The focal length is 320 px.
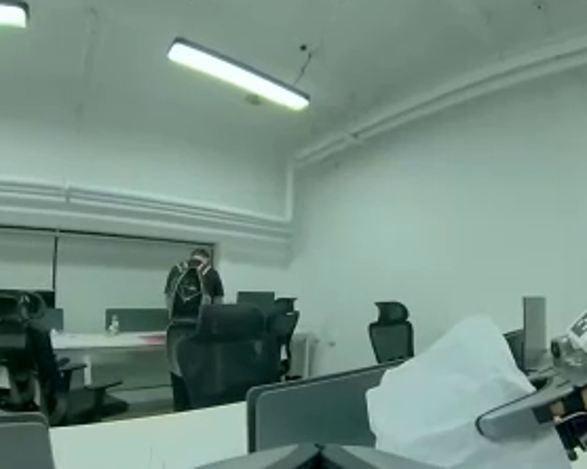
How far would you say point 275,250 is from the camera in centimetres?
447.6

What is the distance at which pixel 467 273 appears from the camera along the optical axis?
2.417 meters

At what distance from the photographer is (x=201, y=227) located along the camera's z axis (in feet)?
12.534

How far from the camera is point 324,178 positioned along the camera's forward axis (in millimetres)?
4106

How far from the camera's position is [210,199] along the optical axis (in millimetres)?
3761

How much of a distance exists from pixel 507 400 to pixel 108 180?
144.24 inches

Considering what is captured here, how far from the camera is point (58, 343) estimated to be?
7.753 feet

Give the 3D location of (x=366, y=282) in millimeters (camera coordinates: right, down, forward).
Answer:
(771, 495, 3290)

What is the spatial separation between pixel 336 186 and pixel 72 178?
288.8 centimetres

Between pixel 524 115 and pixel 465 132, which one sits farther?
pixel 465 132

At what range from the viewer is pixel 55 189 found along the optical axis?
2.545m

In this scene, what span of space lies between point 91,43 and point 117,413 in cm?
299.6

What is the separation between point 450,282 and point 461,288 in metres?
0.115

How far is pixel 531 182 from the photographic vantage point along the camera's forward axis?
6.943ft

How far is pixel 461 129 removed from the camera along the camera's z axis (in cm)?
268.3

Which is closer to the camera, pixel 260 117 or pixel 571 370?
pixel 571 370

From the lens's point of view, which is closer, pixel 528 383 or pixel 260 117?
pixel 528 383

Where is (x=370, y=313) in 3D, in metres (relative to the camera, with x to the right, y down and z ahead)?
(0.801, 0.816, 3.175)

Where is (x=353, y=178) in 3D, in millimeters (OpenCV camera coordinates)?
(689, -660, 3690)

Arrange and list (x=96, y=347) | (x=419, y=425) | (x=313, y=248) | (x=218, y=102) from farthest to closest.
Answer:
1. (x=313, y=248)
2. (x=218, y=102)
3. (x=96, y=347)
4. (x=419, y=425)

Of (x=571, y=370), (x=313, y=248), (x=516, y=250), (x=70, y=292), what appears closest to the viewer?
(x=571, y=370)

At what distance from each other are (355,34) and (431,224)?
73.03 inches

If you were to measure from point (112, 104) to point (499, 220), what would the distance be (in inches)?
154.57
